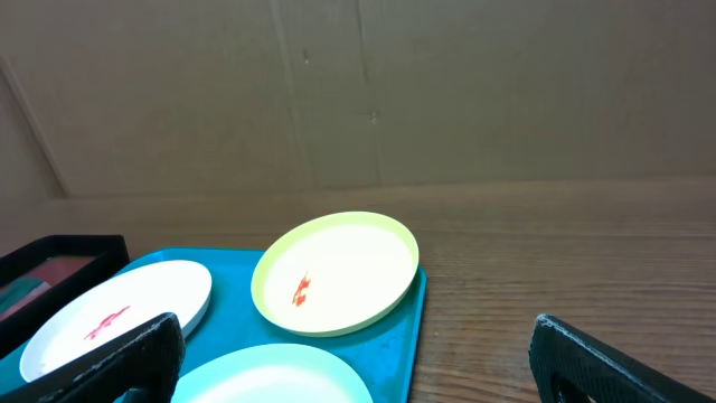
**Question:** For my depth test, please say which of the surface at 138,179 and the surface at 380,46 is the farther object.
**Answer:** In terms of distance to the camera, between the surface at 138,179 and the surface at 380,46 the larger belongs to the surface at 138,179.

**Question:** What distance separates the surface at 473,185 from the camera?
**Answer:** The estimated depth of the surface at 473,185 from the camera is 59.8 cm.

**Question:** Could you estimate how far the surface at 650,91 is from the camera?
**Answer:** The camera is separated from the surface at 650,91 by 48.5 cm.

